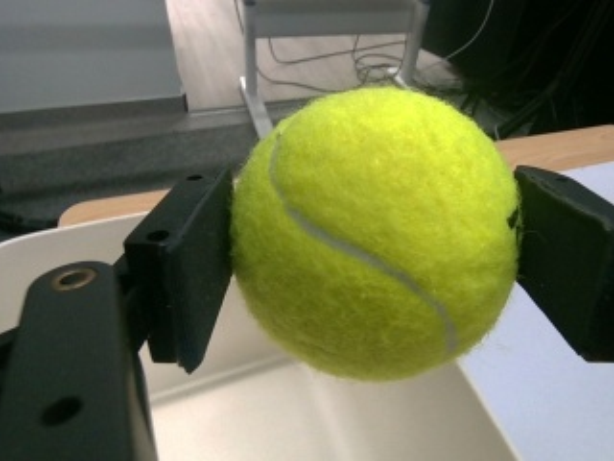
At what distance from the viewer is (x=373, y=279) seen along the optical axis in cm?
6.5

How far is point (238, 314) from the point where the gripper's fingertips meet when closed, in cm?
18.6

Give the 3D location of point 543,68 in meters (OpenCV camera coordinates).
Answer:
(0.906, -0.621, 1.507)

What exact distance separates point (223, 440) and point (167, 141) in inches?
58.16

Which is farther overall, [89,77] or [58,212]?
[89,77]

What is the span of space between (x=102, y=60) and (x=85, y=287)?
172.2 cm

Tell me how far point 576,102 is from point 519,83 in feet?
0.99

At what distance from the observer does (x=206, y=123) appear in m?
1.69

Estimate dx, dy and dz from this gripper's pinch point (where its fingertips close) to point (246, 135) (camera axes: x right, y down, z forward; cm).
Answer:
(-24.7, -36.7, 155.5)

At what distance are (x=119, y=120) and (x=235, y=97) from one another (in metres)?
0.47

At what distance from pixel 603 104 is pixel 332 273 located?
5.448 feet

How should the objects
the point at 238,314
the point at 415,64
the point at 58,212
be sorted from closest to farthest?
the point at 238,314 → the point at 58,212 → the point at 415,64

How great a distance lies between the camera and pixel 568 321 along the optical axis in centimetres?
7.6

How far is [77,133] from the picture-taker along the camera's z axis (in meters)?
1.59

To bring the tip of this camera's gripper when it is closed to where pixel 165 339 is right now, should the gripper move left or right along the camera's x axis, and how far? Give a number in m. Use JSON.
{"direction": "left", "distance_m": 0.040}

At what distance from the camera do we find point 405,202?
63 millimetres

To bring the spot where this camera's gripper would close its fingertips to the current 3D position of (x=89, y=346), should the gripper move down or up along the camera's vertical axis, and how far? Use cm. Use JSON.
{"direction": "down", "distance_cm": 2.0}

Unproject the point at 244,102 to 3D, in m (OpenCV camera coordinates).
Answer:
(-0.262, -0.546, 1.813)

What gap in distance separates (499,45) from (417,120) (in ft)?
6.34

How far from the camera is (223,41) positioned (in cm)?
223.5

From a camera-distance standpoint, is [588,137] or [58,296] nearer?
[58,296]

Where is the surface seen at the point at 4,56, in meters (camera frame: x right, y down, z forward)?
(-0.983, -0.569, 1.453)

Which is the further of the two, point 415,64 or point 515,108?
point 415,64

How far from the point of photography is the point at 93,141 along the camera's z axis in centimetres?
156.5

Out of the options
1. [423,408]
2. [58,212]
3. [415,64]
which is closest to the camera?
[423,408]

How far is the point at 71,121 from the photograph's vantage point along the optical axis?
5.321 feet

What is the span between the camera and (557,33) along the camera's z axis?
4.632 ft
